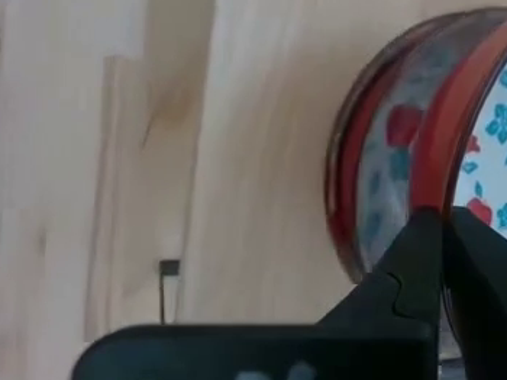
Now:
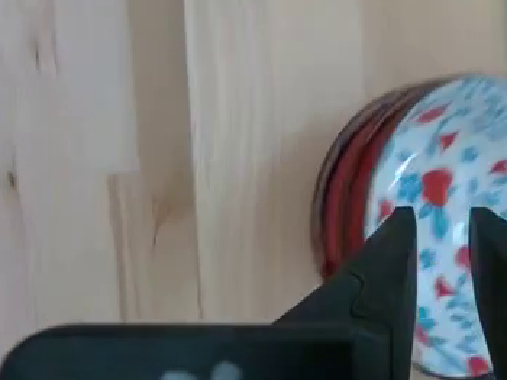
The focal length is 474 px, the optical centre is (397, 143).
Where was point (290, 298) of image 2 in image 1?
[289, 233]
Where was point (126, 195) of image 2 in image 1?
[122, 86]
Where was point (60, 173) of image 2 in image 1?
[51, 45]
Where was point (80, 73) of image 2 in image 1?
out of view
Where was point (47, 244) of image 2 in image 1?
[25, 121]
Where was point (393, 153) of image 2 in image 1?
moved
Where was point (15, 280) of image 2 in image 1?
out of view
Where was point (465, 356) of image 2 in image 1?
hidden
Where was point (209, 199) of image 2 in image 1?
[220, 100]
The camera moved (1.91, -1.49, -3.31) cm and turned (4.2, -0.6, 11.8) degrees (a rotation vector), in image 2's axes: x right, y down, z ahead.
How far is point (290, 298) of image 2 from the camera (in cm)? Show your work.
In image 1: (289, 233)
Lens distortion: small
Corrected for the turn = (289, 233) rotated by (-4.2, 0.6, -11.8) degrees = (317, 289)
Disparity in x = 317 - 290 = 27 px
Pixels from centre = 317 - 397 = -80 px
Depth = (focal length * move right - pixels from centre * move ahead) / disparity = (474 * 1.91 - (-80) * (-3.31)) / 27 = (905.34 - 264.8) / 27 = 640.54 / 27 = 23.7 cm
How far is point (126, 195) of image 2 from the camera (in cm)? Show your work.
In image 1: (122, 86)
Lens distortion: small
Corrected for the turn = (122, 86) rotated by (-4.2, 0.6, -11.8) degrees = (127, 177)
Disparity in y = 177 - 195 = -18 px
Pixels from centre = 177 - 143 = 34 px
Depth = (focal length * move down - pixels from centre * move ahead) / disparity = (474 * (-1.49) - 34 * (-3.31)) / (-18) = (-706.26 - (-112.54)) / (-18) = -593.72 / (-18) = 33.0 cm
